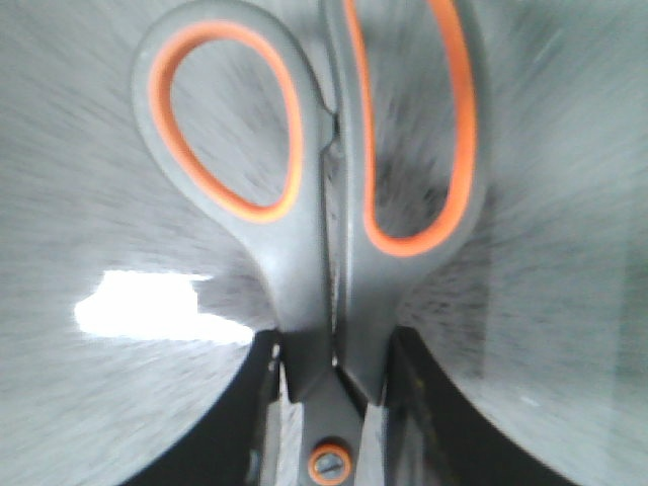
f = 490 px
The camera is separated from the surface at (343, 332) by 11.5 cm.
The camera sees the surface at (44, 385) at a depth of 18.1 cm.
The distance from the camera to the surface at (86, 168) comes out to 17.5 cm.
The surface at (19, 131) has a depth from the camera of 17.4 cm.
